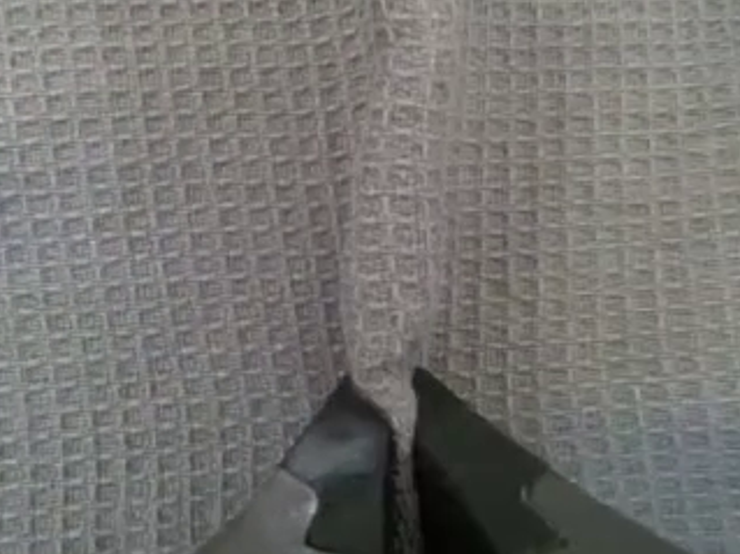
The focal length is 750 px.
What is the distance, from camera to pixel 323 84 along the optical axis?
0.114 metres

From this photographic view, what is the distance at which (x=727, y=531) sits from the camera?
113mm

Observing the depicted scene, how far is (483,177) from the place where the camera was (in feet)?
0.386

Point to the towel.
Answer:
[383,346]

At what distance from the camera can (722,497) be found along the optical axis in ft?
0.371

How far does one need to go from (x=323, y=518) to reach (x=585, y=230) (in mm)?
70

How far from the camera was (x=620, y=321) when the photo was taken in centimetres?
11.6

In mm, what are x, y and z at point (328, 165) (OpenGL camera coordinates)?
(-6, 17, -113)

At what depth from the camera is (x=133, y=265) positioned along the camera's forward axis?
0.358 feet

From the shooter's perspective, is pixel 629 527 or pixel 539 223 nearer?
pixel 629 527

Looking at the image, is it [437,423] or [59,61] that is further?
[59,61]

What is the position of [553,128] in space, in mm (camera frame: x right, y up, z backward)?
(28, 23, -119)

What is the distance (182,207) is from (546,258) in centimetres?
5.6

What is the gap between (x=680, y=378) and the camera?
0.374 feet

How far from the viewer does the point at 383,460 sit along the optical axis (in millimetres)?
80

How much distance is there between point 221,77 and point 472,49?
0.128 ft

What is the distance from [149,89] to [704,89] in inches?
3.37

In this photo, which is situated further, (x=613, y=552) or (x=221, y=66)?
(x=221, y=66)
